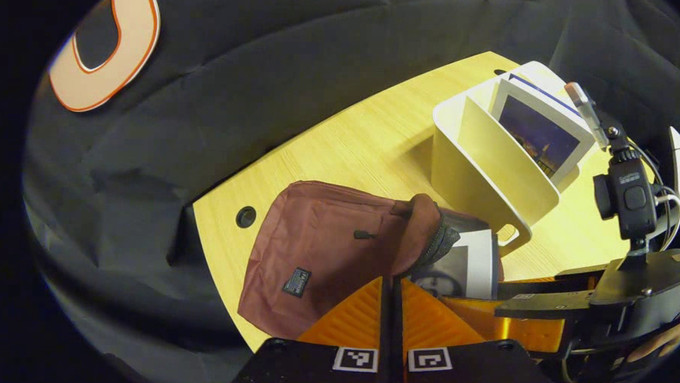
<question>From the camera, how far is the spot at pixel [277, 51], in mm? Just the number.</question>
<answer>319</answer>
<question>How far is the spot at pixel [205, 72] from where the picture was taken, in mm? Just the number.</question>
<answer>284</answer>
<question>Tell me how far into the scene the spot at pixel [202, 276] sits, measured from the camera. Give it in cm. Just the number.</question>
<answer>48.6</answer>
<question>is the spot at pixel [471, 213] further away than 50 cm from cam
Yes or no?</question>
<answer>No</answer>
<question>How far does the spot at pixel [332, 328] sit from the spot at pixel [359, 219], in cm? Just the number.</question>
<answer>26.7</answer>
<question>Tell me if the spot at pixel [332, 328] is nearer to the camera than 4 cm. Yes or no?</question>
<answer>No</answer>
